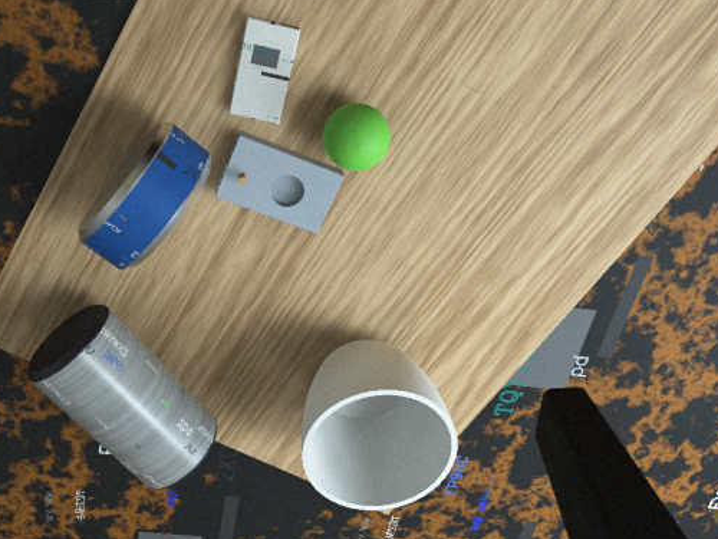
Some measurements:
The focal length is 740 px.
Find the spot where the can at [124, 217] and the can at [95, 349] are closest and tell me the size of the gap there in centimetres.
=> 4.7
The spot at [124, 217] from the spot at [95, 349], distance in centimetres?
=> 11.0
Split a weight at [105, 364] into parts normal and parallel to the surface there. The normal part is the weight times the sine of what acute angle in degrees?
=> 48
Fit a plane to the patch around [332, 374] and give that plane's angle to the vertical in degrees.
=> 10
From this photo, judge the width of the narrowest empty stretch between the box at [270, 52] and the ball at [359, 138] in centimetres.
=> 2.8
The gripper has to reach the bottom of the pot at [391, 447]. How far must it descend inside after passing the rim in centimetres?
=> 7.5
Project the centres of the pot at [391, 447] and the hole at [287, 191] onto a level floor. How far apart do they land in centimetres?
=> 16.5
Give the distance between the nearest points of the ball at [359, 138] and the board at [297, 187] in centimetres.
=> 1.0
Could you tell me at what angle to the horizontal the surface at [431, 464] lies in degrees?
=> 87
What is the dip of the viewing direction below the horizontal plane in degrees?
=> 61
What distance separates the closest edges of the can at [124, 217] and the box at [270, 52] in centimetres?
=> 2.8
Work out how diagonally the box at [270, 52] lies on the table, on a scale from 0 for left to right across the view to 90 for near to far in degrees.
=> 75
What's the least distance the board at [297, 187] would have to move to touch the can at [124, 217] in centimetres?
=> 1.6
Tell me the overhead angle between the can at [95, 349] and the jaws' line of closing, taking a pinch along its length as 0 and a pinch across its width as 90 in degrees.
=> 57
